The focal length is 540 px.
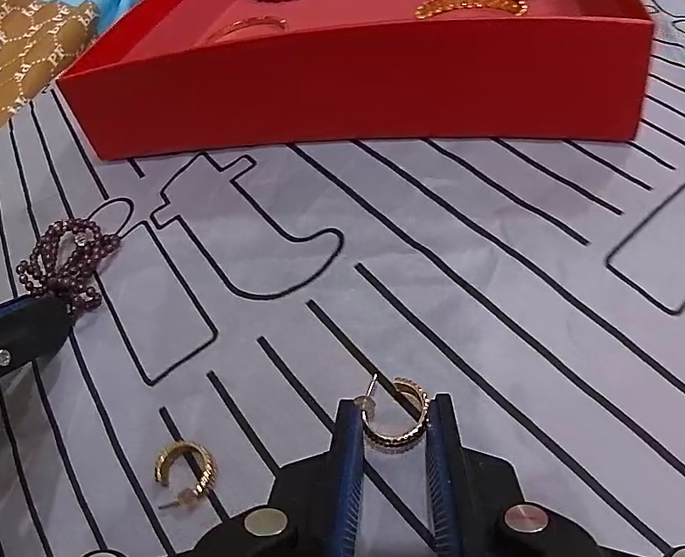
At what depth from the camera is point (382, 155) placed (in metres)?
0.199

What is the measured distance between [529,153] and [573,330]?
0.076 m

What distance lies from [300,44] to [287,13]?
16.7 centimetres

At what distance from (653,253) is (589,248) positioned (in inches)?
0.84

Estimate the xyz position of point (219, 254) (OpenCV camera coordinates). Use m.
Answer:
(-0.043, -0.009, 0.186)

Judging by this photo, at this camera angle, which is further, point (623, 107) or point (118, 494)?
point (623, 107)

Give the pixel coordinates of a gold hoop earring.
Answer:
(395, 423)

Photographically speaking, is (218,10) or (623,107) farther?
(218,10)

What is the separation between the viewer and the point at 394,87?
18.3 cm

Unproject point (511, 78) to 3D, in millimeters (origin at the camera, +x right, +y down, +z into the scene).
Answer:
(56, -68, 169)

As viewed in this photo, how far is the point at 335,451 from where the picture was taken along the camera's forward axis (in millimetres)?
99

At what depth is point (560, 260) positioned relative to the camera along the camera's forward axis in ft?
0.505

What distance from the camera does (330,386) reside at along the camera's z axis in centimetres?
14.5

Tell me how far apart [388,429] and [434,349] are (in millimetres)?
26

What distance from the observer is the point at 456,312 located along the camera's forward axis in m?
0.151

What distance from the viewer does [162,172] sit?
0.227 metres

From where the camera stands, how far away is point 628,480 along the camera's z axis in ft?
0.360

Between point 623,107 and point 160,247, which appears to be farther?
point 160,247
